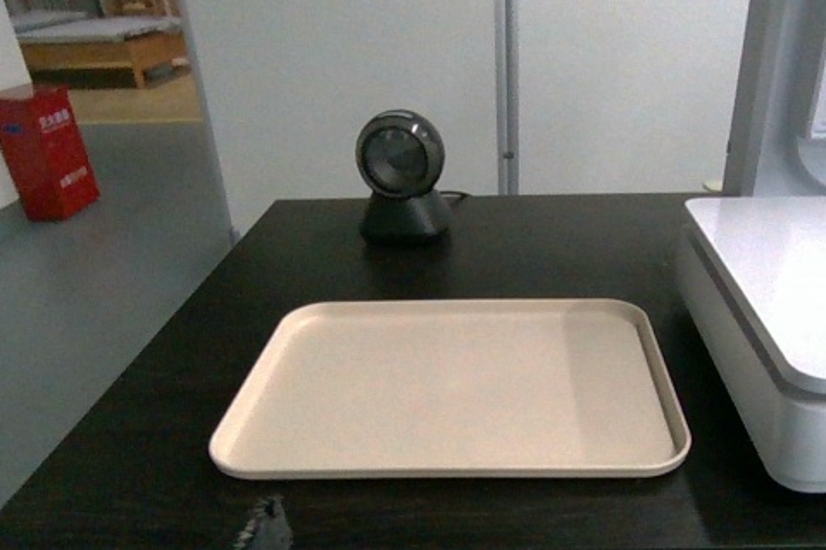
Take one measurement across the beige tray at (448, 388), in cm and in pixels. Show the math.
Actual size ≈ 30.4 cm
Edges: (240, 390), (671, 387)
Size in pixels = sqrt((671 - 240)^2 + (390 - 387)^2) = 431 px
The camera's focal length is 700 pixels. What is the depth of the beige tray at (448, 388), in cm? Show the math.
Distance from the camera = focal length * actual size / size in pixels = 700 * 30.4 / 431 = 49.4 cm
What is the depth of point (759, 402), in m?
0.401
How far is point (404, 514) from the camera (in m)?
0.402
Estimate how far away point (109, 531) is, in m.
0.393
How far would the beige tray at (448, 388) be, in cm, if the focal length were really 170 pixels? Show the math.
Distance from the camera = focal length * actual size / size in pixels = 170 * 30.4 / 431 = 12.0 cm
